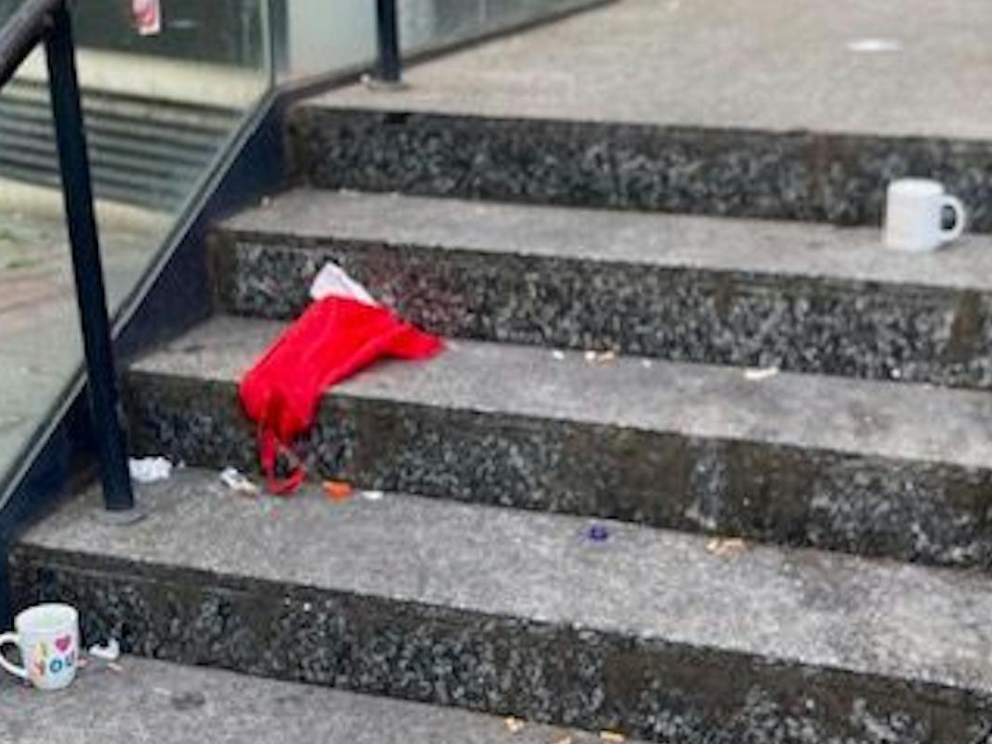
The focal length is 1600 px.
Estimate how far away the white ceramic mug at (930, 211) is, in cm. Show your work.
Opposite edges: (883, 218), (967, 218)
Real size ≈ 13.6 cm
Apparent size = 967 − 883 = 84 px
Depth = focal length × real size / apparent size = 1600 × 13.6 / 84 = 259.0 cm
